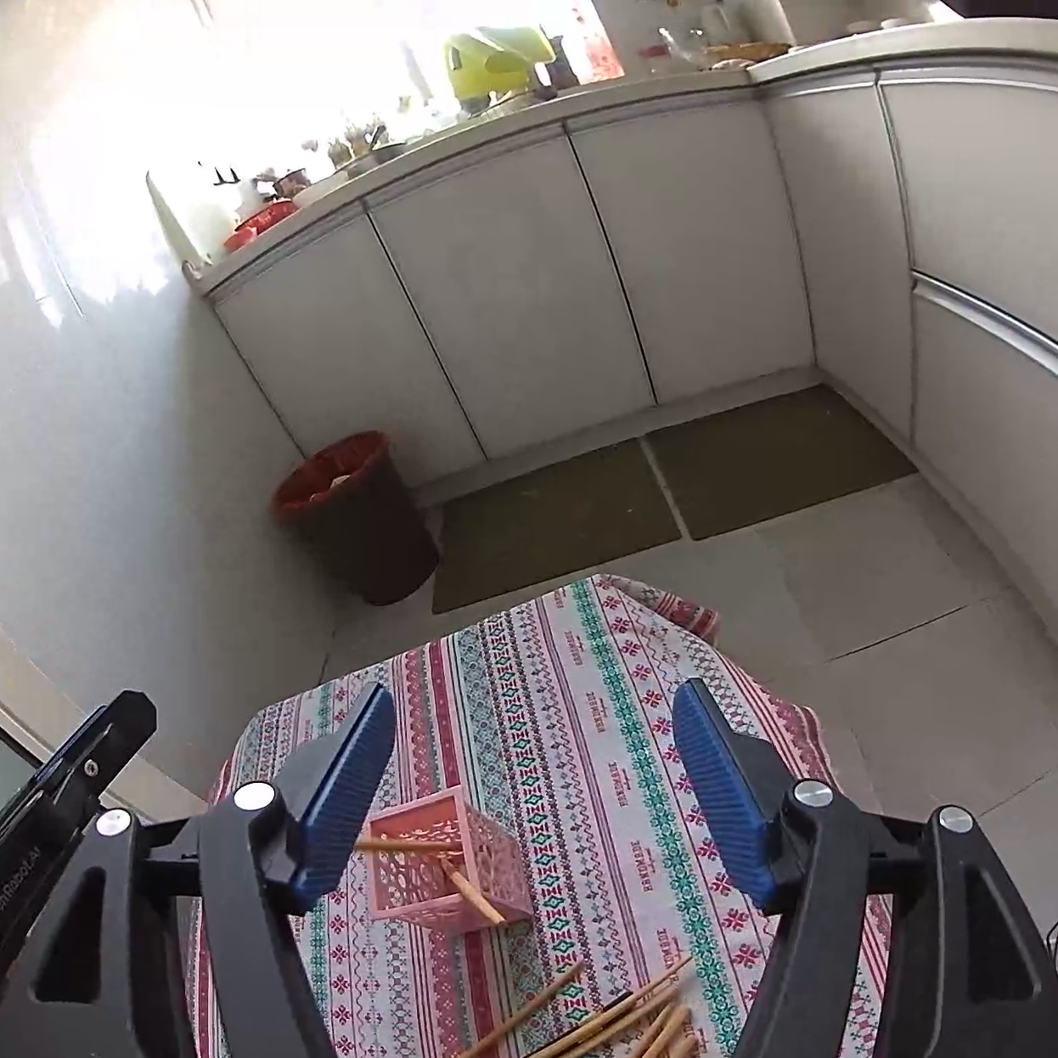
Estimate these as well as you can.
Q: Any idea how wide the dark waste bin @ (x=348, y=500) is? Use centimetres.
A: 21.6 centimetres
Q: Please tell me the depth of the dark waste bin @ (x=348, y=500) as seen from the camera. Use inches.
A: 36.3 inches
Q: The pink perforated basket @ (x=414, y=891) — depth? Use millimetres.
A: 292 millimetres
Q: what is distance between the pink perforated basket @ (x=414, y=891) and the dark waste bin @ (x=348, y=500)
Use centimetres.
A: 75.9 centimetres
